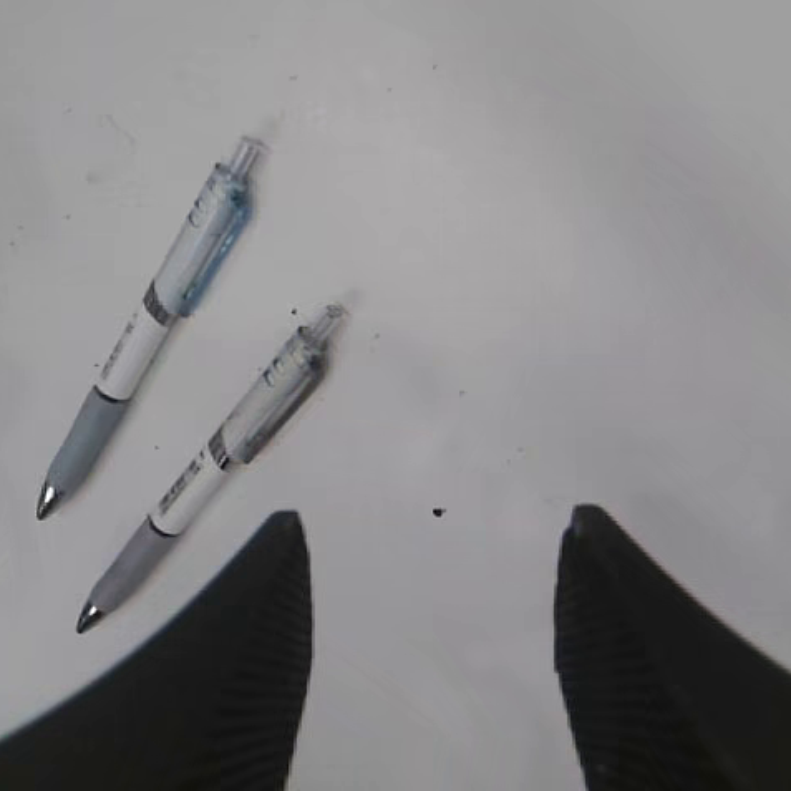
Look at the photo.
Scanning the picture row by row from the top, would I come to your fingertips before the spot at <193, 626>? Yes.
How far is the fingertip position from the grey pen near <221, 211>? Approximately 16 cm.
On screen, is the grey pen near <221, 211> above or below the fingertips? Above.
